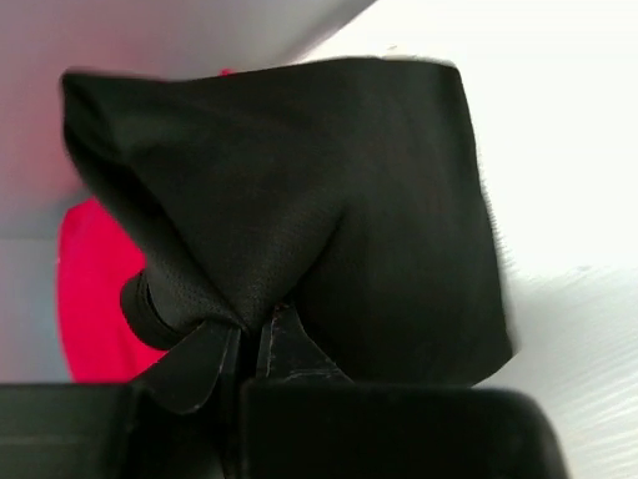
If you measured from the camera, would the black cloth @ column 312, row 206 or the surface at column 415, row 272 be closer? Answer: The black cloth @ column 312, row 206
So how far away from us is the red shirt @ column 94, row 287 in this picture? I need it in m. Answer: ~0.314 metres
Taking depth into account, what's the distance between the black cloth @ column 312, row 206 and the surface at column 517, row 267? I need it in m. Answer: ~0.199 metres
Quick one: depth of the surface at column 59, row 69? I need it in m. Answer: ~0.259 metres
Tell me how far into the scene the surface at column 607, row 301 sits, measured from the camera. I need it in m. Answer: ~0.289 metres
